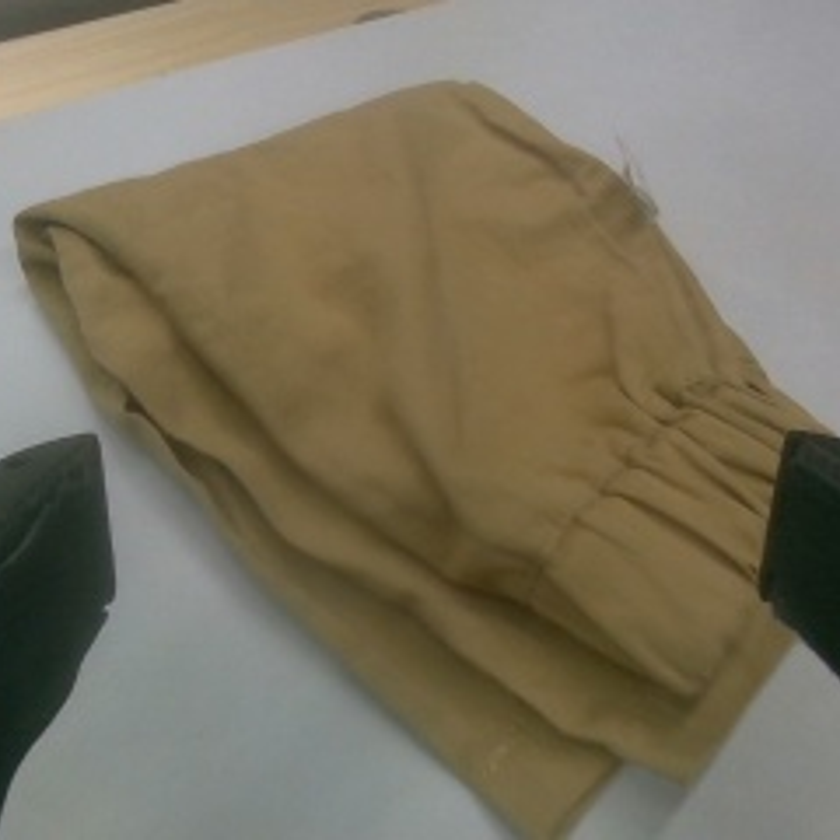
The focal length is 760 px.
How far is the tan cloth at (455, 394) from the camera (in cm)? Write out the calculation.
Actual size ≈ 21.9 cm
Endpoints: (232, 150), (740, 705)
Size in the image = √((740 - 232)² + (705 - 150)²) = 752 px
Distance = focal length · actual size / size in the image = 760 · 21.9 / 752 = 22.1 cm
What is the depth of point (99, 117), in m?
0.30
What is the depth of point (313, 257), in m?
0.22
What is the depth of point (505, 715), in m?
0.16
